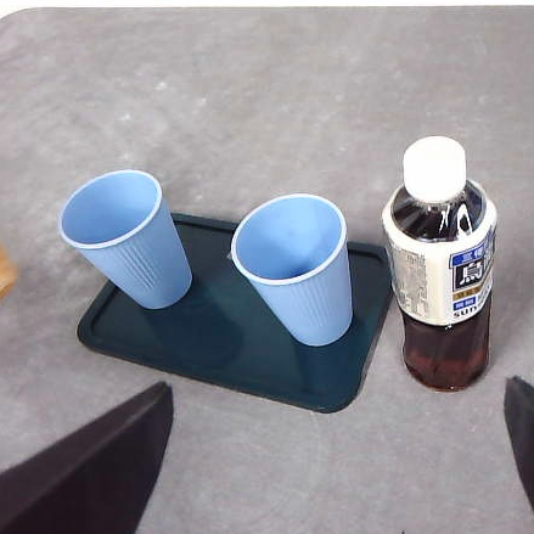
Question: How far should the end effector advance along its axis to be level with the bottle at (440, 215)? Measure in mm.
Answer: About 168 mm.

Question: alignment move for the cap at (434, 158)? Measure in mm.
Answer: Move 47 mm right and 24 mm up to align with the cap at (434, 158).

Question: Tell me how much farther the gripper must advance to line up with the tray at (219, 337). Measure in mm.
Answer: 313 mm or so.

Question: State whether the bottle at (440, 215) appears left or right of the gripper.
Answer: I'm going with right.

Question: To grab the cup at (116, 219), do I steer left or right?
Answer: Left.

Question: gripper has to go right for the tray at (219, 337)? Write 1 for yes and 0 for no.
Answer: 0

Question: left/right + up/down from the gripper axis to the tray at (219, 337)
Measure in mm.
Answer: To line the gripper up with the tray at (219, 337) in its own frame, it should move 102 mm left and 156 mm down.

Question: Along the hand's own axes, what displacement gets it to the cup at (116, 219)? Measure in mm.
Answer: In the end effector's frame, the offset from the fingertips to the cup at (116, 219) is 192 mm left, 63 mm down and 355 mm forward.

